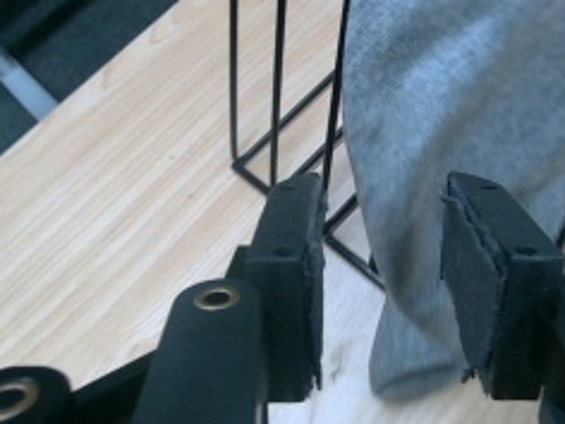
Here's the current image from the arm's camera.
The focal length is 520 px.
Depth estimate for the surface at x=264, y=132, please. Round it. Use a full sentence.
In this image, the depth of the surface at x=264, y=132 is roughly 28 centimeters.
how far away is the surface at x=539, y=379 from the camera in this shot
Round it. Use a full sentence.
Measured from the camera, the surface at x=539, y=379 is 8 centimeters away.
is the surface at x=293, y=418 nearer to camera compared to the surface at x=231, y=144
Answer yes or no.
Yes.
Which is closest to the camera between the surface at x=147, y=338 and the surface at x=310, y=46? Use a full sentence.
Between the surface at x=147, y=338 and the surface at x=310, y=46, the one that comes first in depth is the surface at x=147, y=338.
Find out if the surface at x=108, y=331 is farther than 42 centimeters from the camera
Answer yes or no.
No.
